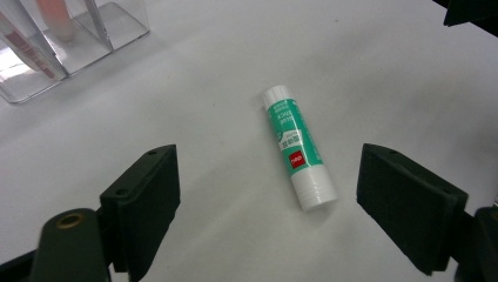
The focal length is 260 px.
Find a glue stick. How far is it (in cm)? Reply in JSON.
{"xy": [298, 146], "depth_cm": 18.0}
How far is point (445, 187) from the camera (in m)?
0.07
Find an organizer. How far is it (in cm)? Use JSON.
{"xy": [76, 40], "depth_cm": 19.0}
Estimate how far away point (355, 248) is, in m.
0.18
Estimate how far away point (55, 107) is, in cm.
19.2
